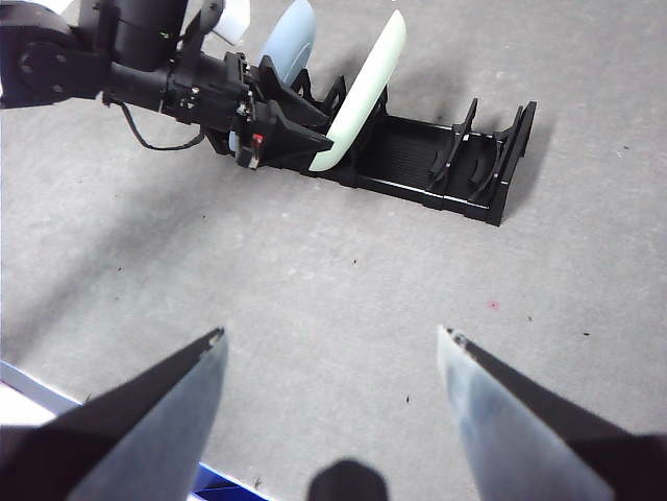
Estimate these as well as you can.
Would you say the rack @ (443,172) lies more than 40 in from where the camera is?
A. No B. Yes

A

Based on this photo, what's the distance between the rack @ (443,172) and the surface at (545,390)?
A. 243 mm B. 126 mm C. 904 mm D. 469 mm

D

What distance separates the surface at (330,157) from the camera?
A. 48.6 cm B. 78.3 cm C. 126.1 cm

A

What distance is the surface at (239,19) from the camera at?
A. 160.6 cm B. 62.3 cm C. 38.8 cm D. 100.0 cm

C

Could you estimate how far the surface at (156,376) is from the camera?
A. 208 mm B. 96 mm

B

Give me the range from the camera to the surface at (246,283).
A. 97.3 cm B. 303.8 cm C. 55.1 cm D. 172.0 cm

C

